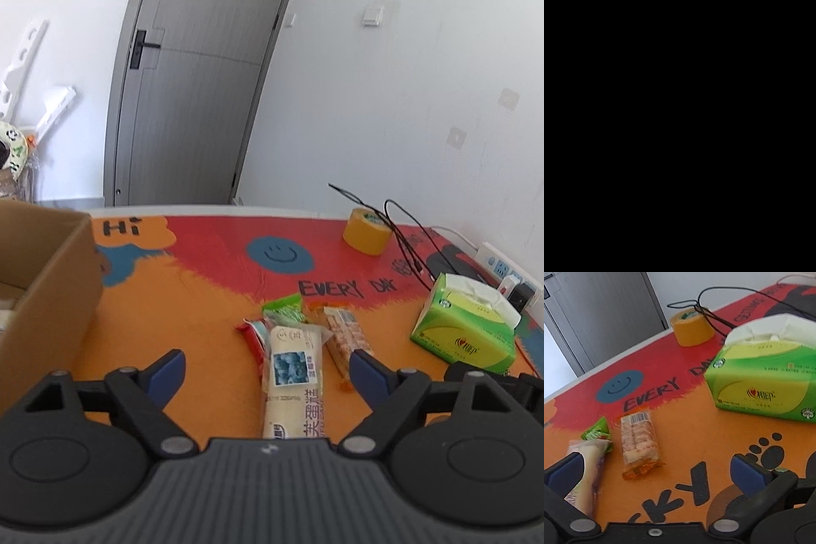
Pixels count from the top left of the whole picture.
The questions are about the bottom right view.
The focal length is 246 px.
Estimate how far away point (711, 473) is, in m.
0.233
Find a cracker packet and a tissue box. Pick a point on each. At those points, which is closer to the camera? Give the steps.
Cracker packet: at (640, 443), depth ≈ 27.1 cm
Tissue box: at (769, 376), depth ≈ 21.5 cm
Compare the depths: 21.5 < 27.1
Answer: tissue box
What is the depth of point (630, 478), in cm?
26.4
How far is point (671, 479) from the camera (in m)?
0.246
